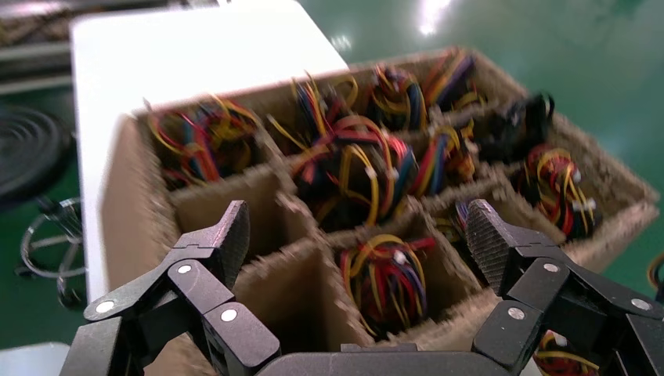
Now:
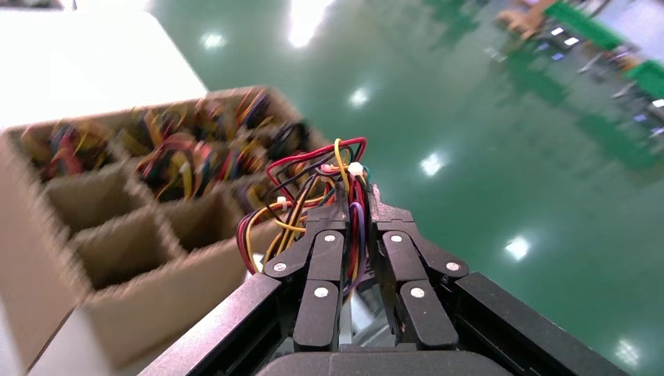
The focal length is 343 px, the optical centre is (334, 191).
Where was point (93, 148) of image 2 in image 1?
[238, 140]
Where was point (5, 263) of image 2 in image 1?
hidden
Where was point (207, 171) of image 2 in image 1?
[406, 174]
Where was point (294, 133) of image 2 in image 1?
[523, 115]
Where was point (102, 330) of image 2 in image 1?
out of view
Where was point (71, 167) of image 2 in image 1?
[208, 169]
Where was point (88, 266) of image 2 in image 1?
hidden
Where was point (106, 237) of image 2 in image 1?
[254, 287]
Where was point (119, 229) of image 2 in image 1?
[272, 275]
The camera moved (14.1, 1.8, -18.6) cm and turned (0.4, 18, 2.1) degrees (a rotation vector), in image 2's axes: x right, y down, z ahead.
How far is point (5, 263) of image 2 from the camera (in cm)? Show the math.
Same point in image 1: hidden, so can't triangulate
Estimated depth ≈ 37.6 cm
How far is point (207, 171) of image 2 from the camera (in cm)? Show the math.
Same point in image 1: (406, 174)
Lens distortion: small
Corrected for the turn = (406, 174) rotated by (-0.4, -18, -2.1) degrees = (296, 176)
Parallax in x = 296 - 207 = 89 px
Pixels from centre = 296 - 334 = -38 px
Depth = (focal length × move right - pixels from centre × move ahead) / parallax = (343 × 14.1 - (-38) × (-18.6)) / 89 = (4836.3 - 706.8) / 89 = 4129.5 / 89 = 46.4 cm
